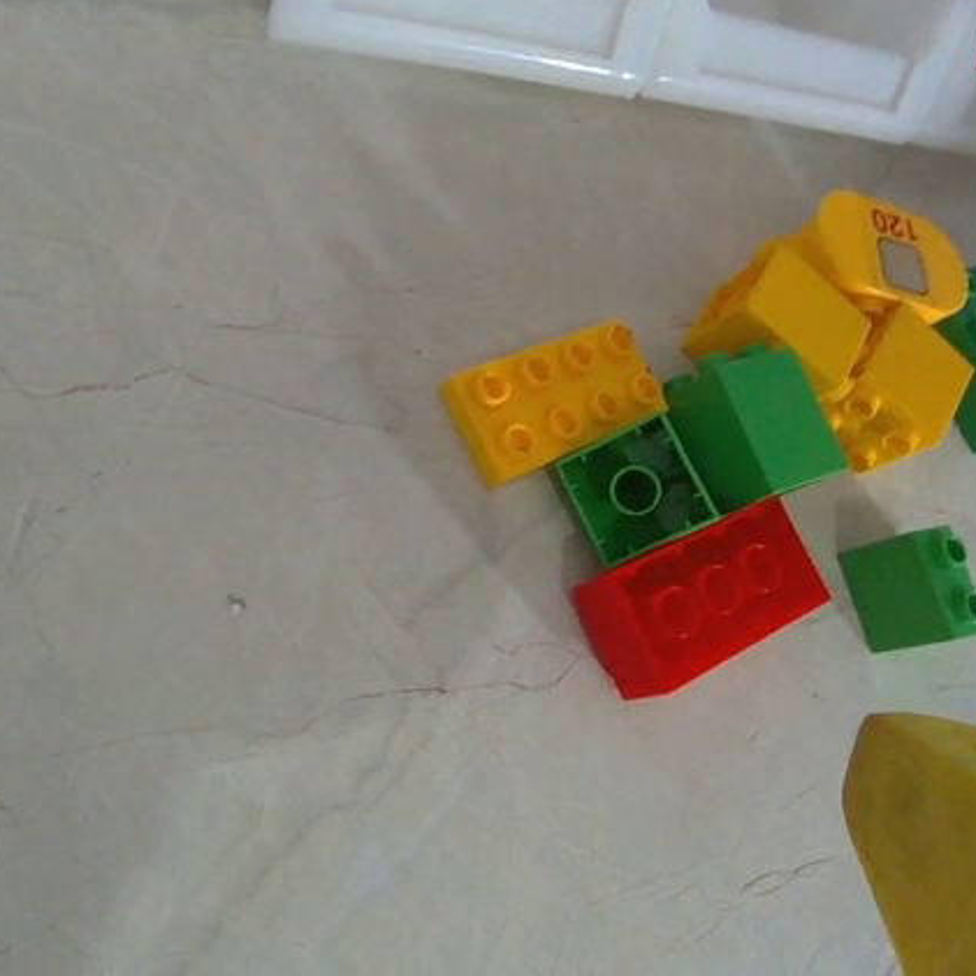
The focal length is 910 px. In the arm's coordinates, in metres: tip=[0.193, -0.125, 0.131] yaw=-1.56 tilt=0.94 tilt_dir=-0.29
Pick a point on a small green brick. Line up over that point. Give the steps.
Small green brick: pixel (912, 587)
Where the gripper would land: (180, 802)
Error right in the picture ≈ 0.201 m
Error up in the picture ≈ 0.058 m
Picture right, in the arm's axes = (cos(yaw), sin(yaw)) = (cos(-1.56), sin(-1.56)) = (0.011, -1.000)
Picture up, in the arm's axes = (-sin(yaw), cos(yaw)) = (1.000, 0.011)
Move = error right * picture right + error up * picture up = 0.201 * (0.011, -1.000) + 0.058 * (1.000, 0.011) = (0.060, -0.200) m
Target = tip + move = (0.193, -0.125) + (0.060, -0.200) = (0.253, -0.325) m
Length of the move = sqrt(0.060^2 + (-0.200)^2) = 0.209 m
Already lined up (within 0.02 m)? 0.209 >= 0.02, so no
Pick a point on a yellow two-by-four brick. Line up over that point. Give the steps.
Yellow two-by-four brick: pixel (536, 406)
Where the gripper would land: (180, 802)
Error right in the picture ≈ 0.085 m
Error up in the picture ≈ 0.100 m
Picture right, in the arm's axes = (cos(yaw), sin(yaw)) = (cos(-1.56), sin(-1.56)) = (0.011, -1.000)
Picture up, in the arm's axes = (-sin(yaw), cos(yaw)) = (1.000, 0.011)
Move = error right * picture right + error up * picture up = 0.085 * (0.011, -1.000) + 0.100 * (1.000, 0.011) = (0.101, -0.084) m
Target = tip + move = (0.193, -0.125) + (0.101, -0.084) = (0.294, -0.209) m
Length of the move = sqrt(0.101^2 + (-0.084)^2) = 0.131 m
Already lined up (within 0.02 m)? 0.131 >= 0.02, so no
